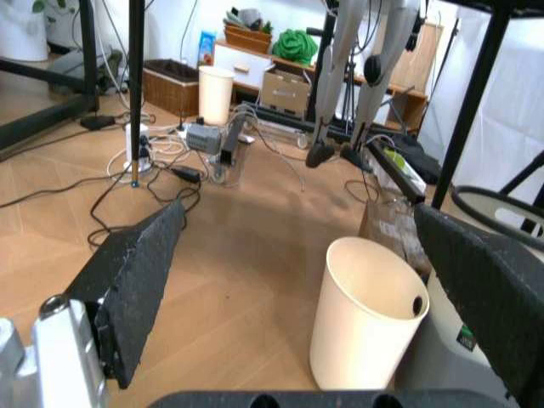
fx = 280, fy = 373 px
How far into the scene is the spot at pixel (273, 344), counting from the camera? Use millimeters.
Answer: 740 millimeters from the camera.
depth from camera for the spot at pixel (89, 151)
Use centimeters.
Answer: Estimated at 131 centimeters.
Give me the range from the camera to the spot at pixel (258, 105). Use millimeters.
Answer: The depth is 1991 millimeters.
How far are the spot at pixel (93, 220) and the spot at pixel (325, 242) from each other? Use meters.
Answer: My estimate is 0.88 meters.
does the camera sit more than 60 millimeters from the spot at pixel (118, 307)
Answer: Yes.
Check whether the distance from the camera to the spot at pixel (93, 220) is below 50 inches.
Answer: Yes.
